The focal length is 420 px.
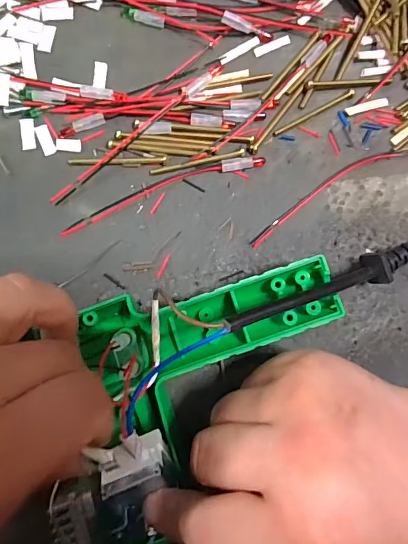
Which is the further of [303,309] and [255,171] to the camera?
[255,171]

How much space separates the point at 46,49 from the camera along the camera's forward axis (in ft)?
0.794

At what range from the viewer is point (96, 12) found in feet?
0.799

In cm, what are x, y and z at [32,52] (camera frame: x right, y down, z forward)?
(-10.3, -13.4, 24.1)

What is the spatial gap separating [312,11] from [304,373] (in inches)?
8.54

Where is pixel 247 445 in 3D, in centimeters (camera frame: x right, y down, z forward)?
(1.7, 6.4, 16.6)

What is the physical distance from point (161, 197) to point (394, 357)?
0.161 metres

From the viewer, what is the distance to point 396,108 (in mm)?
248

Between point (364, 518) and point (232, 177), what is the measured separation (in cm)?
17.2

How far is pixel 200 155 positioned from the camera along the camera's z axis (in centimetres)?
23.9

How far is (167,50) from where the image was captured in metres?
0.245

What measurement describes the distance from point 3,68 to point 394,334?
0.896 ft

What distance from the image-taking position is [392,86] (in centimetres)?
25.0

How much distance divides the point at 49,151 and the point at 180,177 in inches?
3.05

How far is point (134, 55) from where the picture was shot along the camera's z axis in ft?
0.802

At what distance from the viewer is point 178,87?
241 mm

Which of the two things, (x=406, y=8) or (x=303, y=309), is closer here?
(x=303, y=309)

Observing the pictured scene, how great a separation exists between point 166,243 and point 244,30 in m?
0.139

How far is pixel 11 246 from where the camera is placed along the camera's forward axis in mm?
238

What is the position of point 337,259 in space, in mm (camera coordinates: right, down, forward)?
(78, -9, 238)

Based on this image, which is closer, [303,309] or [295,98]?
[303,309]
